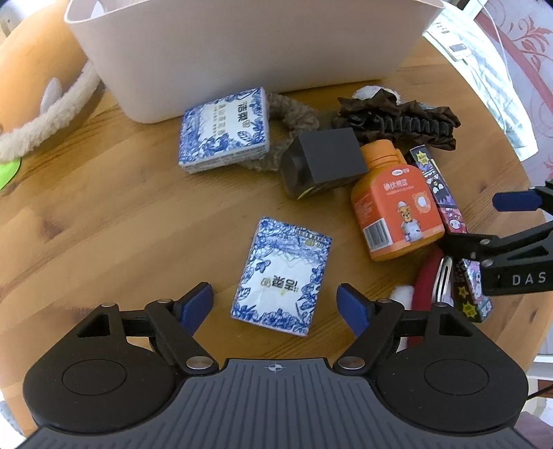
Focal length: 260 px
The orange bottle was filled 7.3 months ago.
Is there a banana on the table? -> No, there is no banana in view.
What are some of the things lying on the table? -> Blue-and-white patterned blocks, black cube, orange bottle, brown scrunchie
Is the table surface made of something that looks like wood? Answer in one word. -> Yes
depth from camera for the orange bottle seen at <393, 207>
(in centimeters) -> 16.1 cm
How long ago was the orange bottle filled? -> The orange bottle was filled 7.3 months ago.
